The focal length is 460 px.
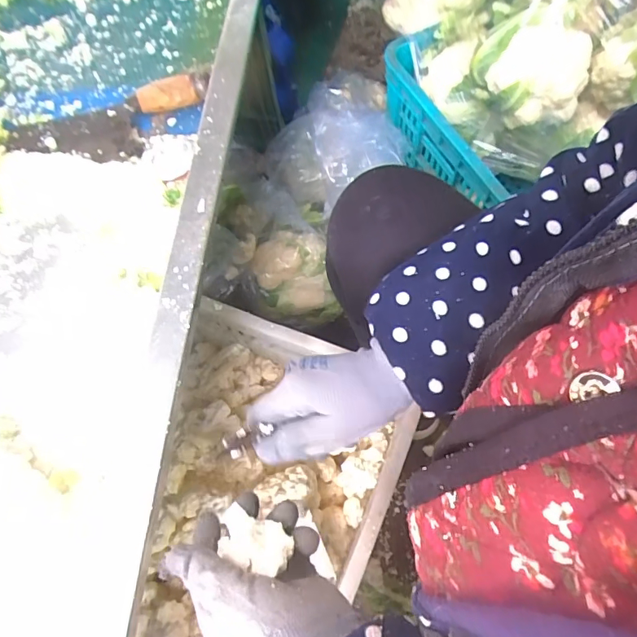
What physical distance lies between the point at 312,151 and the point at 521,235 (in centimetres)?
53.0

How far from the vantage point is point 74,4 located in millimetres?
642

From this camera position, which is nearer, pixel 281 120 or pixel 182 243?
pixel 182 243

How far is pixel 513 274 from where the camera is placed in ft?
0.930

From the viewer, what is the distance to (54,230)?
0.499m

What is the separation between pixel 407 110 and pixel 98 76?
44.0 cm

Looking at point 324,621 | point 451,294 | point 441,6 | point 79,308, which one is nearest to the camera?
point 324,621

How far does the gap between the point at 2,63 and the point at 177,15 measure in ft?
0.794

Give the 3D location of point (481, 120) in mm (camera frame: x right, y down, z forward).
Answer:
(245, -298, 690)

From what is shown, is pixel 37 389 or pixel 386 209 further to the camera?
pixel 37 389

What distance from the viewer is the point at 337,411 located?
11.56 inches

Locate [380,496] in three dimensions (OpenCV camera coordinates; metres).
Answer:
(0.059, 0.170, 0.436)

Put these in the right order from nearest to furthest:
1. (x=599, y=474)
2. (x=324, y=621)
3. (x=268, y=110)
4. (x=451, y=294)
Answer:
(x=599, y=474), (x=324, y=621), (x=451, y=294), (x=268, y=110)

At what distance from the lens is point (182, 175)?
0.488 m

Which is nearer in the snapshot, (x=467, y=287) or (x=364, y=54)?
(x=467, y=287)

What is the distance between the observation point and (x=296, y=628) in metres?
0.242

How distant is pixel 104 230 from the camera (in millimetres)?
472

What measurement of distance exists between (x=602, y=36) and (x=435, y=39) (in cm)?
22.3

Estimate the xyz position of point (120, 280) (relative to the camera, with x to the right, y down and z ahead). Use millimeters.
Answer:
(-189, -36, 435)

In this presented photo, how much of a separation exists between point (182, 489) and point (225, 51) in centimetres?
48.1

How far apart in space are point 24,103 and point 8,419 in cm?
40.7

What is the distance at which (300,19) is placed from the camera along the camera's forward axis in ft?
3.541

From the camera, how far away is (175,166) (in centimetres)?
49.2
